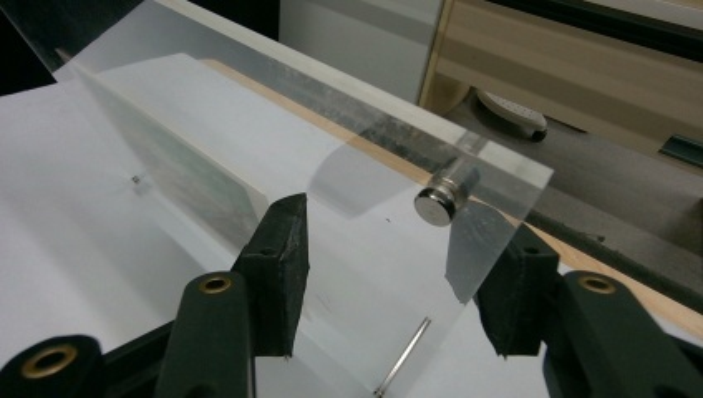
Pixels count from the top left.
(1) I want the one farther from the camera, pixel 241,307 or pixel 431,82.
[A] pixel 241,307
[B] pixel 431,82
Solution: [B] pixel 431,82
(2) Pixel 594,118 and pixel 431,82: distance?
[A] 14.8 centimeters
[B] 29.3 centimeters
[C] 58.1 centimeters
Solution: [C] 58.1 centimeters
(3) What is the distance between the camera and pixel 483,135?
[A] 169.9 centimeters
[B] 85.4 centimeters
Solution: [A] 169.9 centimeters
